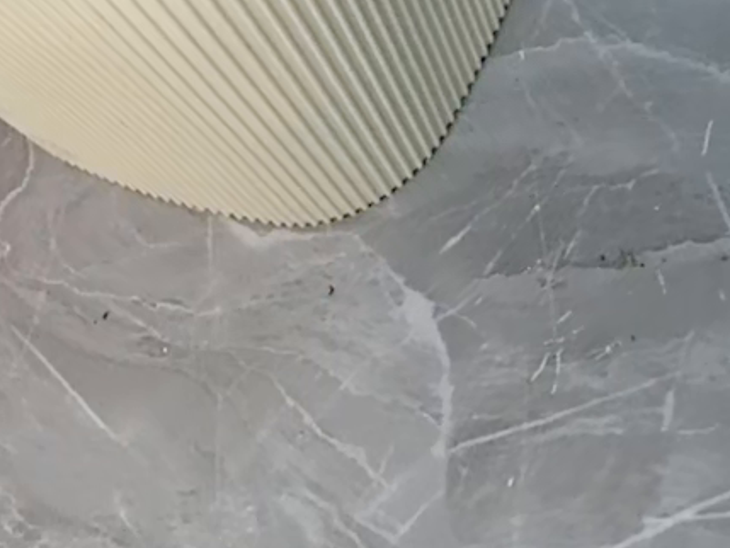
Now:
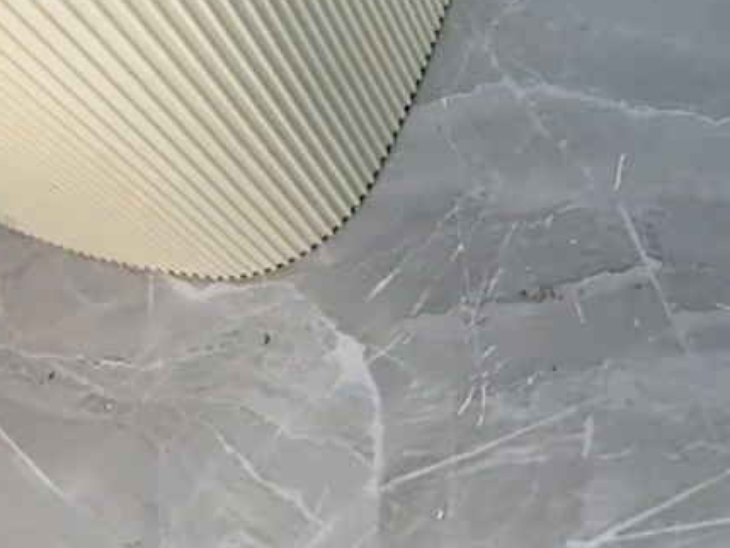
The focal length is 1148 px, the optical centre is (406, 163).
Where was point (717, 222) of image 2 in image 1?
out of view
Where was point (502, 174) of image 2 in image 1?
[583, 133]
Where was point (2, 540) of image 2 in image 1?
[53, 480]
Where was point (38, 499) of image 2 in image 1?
[90, 440]
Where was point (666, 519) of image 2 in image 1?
out of view
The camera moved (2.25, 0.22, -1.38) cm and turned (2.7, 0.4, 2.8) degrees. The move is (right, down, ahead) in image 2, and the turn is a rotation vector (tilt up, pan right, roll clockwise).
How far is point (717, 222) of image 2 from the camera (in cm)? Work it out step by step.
In image 1: out of view, so can't triangulate
Depth ≈ 35.6 cm
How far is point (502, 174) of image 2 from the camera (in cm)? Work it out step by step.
In image 1: (583, 133)
Lens distortion: small
Without the rotation = (583, 133) rotated by (-2.7, -0.4, -2.8) degrees = (574, 179)
Disparity in x = 574 − 502 = 72 px
Pixels from centre = 574 − 406 = 168 px
Depth = (focal length × move right − pixels from centre × move ahead) ÷ disparity = (1148 × 2.25 − 168 × (-1.38)) ÷ 72 = (2583 − (-231.84)) ÷ 72 = 2814.84 ÷ 72 = 39.1 cm
